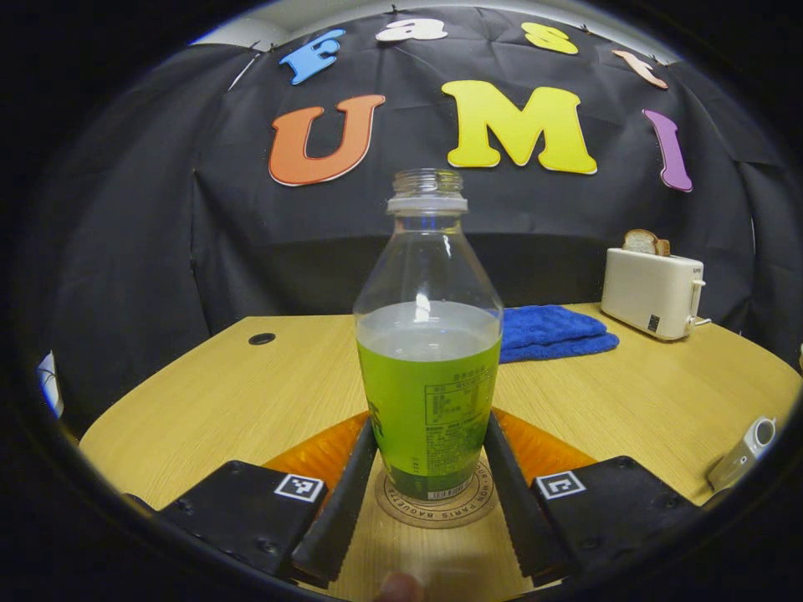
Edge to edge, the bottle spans two inches.
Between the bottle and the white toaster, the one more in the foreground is the bottle.
